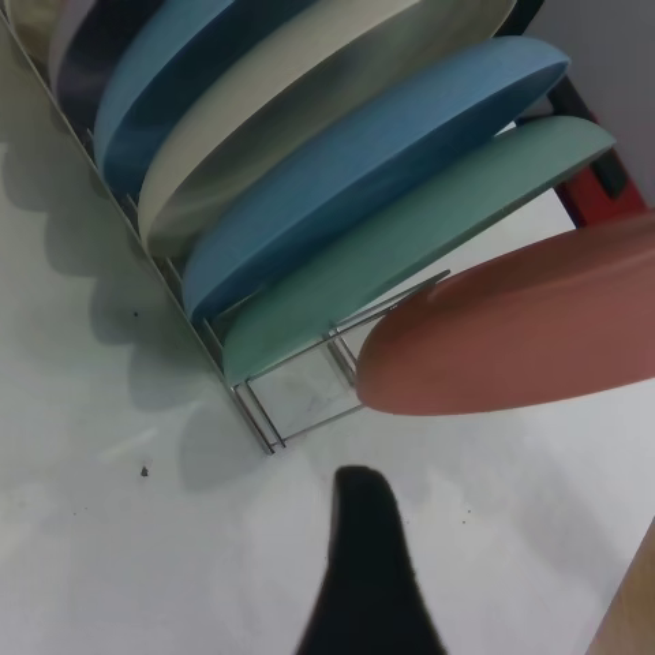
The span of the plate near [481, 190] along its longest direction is 16.2 centimetres.
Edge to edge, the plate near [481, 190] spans 2.5 centimetres.
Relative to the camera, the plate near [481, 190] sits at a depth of 28.0 centimetres.
